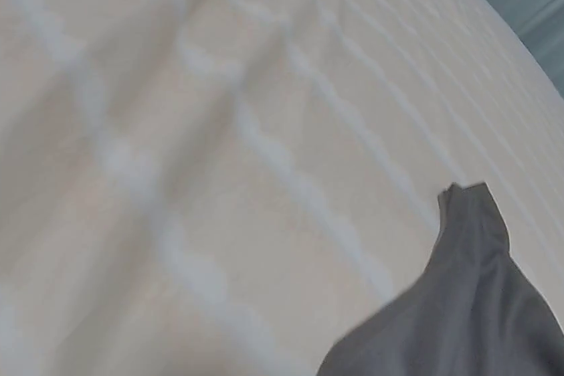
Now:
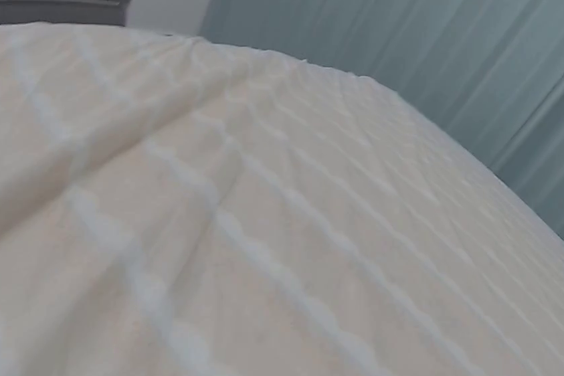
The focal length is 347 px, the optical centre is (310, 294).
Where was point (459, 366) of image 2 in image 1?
[479, 114]
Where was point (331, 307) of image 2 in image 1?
[411, 57]
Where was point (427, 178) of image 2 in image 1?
[461, 18]
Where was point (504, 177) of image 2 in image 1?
[525, 45]
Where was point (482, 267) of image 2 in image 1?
[496, 81]
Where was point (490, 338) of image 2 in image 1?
[498, 115]
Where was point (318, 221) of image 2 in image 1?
[397, 17]
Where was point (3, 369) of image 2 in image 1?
[278, 25]
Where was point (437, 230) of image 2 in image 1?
[467, 49]
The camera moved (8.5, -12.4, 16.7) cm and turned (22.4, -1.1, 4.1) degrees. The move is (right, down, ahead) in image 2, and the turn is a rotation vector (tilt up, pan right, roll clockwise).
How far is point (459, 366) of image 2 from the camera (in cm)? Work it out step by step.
Same point in image 1: (479, 114)
Lens distortion: too large to triangulate
Depth ≈ 23.4 cm
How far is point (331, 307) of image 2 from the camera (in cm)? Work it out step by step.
Same point in image 1: (411, 57)
Lens distortion: too large to triangulate
Depth ≈ 21.1 cm
